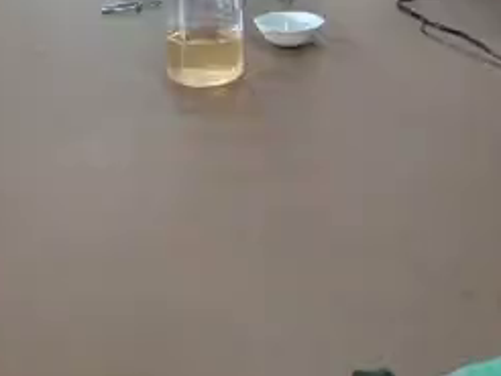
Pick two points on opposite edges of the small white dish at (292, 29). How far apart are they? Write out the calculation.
True size ~ 5.7 cm
Edges: (259, 29), (318, 29)
Apparent size = 318 - 259 = 59 px
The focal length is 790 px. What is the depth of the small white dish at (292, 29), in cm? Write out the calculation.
Depth = focal length * true size / apparent size = 790 * 5.7 / 59 = 76.3 cm
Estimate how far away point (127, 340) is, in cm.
36.3
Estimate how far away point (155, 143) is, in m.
0.580
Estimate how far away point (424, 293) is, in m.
0.384
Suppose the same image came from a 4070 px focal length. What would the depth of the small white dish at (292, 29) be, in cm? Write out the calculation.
Depth = focal length * true size / apparent size = 4070 * 5.7 / 59 = 393.2 cm
